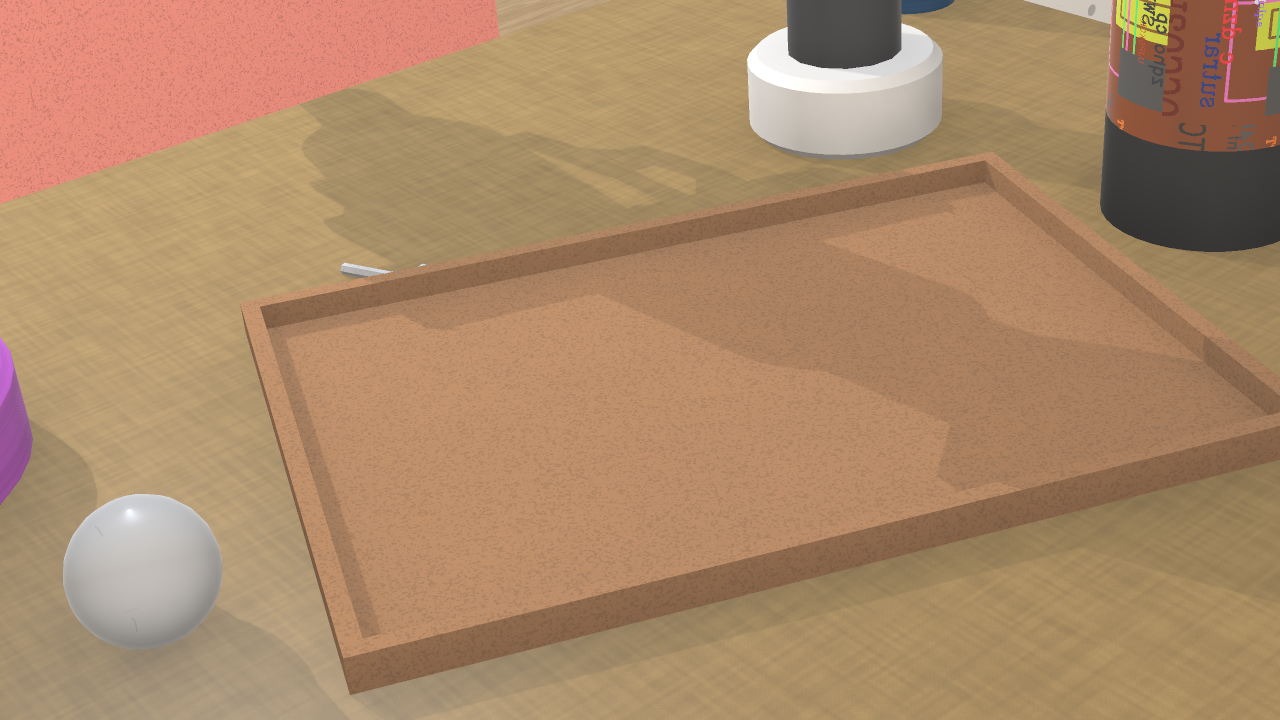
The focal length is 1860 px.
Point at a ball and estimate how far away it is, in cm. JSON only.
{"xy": [142, 571], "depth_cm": 49.5}
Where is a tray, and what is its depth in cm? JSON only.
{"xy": [727, 408], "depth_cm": 60.5}
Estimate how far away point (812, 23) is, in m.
0.766
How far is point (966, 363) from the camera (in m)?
0.619
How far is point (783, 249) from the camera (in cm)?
70.1
